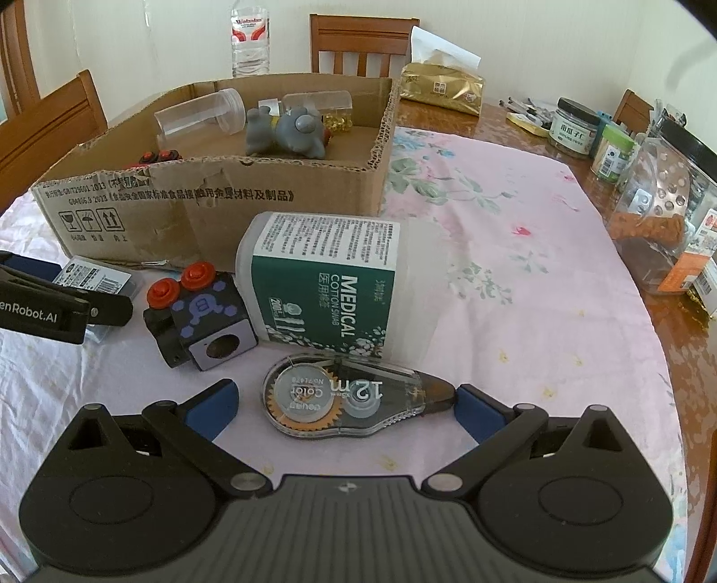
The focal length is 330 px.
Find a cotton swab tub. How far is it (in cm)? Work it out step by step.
Location: (327, 283)
Opposite edges: (236, 260), (444, 298)
Size in pixels = sqrt((444 - 236)**2 + (298 - 260)**2) = 211 px
True size ~ 8.1 cm
Distance from the camera = focal length * true size / size in pixels = 330 * 8.1 / 211 = 12.7 cm
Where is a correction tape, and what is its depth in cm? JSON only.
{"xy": [345, 395], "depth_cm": 14.0}
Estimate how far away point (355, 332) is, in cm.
14.1
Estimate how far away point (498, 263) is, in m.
0.209
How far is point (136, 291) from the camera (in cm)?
18.5
